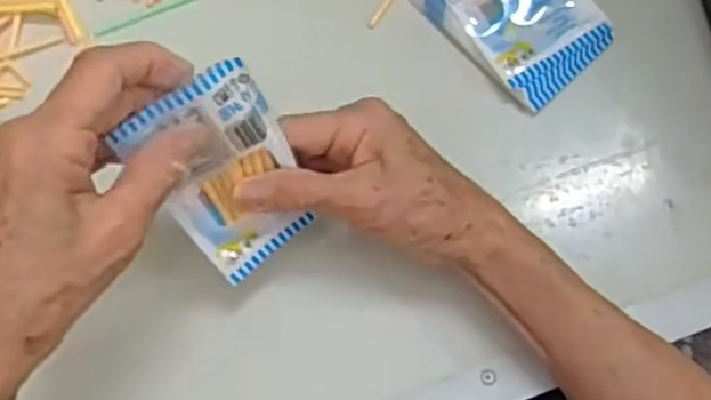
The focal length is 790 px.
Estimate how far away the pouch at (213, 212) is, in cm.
36.7
